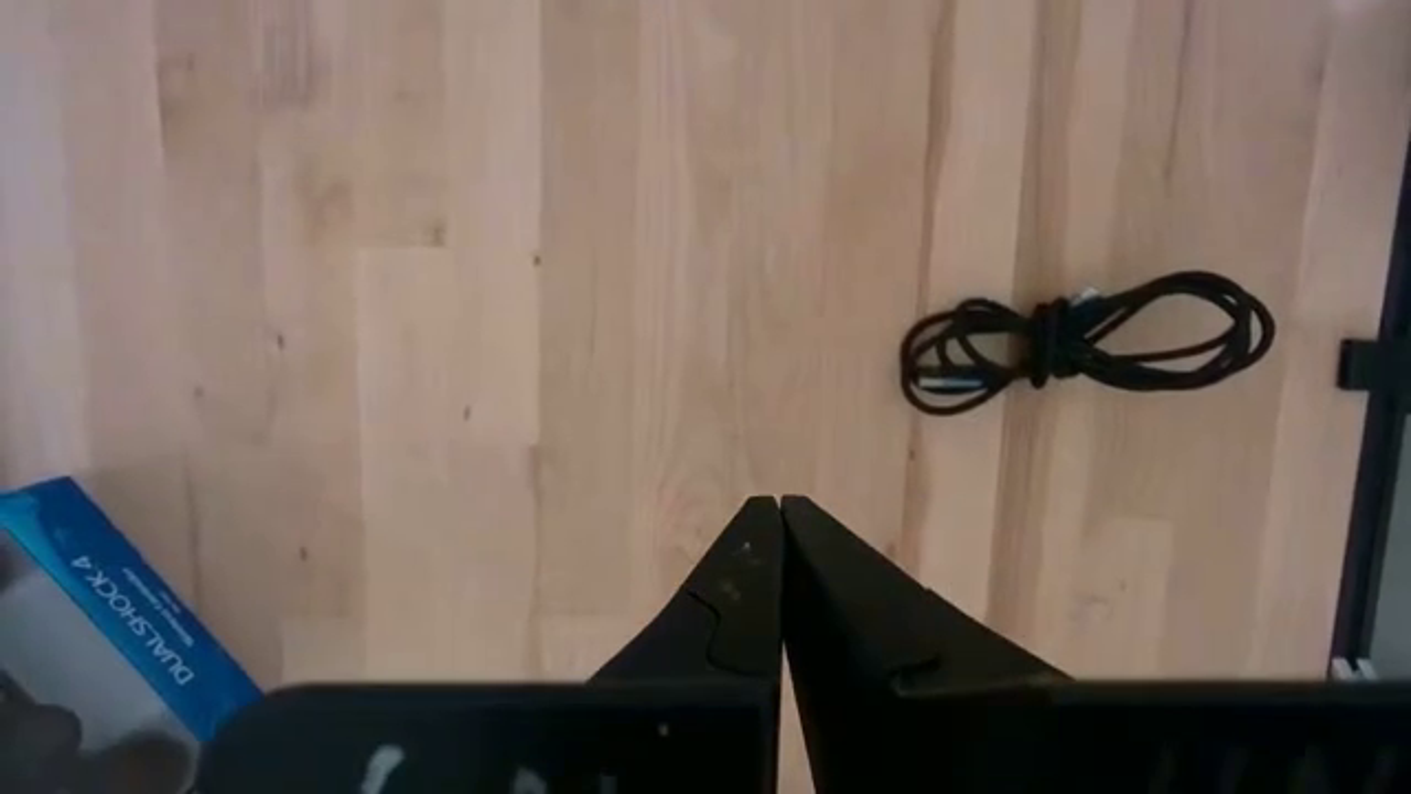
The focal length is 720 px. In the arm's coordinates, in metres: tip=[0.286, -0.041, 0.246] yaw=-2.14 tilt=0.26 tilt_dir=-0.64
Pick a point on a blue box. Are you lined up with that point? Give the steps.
Blue box: pixel (124, 684)
Where the gripper would land: (726, 399)
Error right in the image: about -0.261 m
Error up in the image: about -0.117 m
Image right, in the arm's axes = (cos(yaw), sin(yaw)) = (cos(-2.14), sin(-2.14)) = (-0.539, -0.842)
Image up, in the arm's axes = (-sin(yaw), cos(yaw)) = (0.842, -0.539)
Move = error right * image right + error up * image up = -0.261 * (-0.539, -0.842) + (-0.117) * (0.842, -0.539) = (0.042, 0.283) m
Target = tip + move = (0.286, -0.041) + (0.042, 0.283) = (0.328, 0.242) m
Distance to move = sqrt(0.042^2 + 0.283^2) = 0.286 m
Lined up (within 0.02 m)? 0.286 >= 0.02, so no
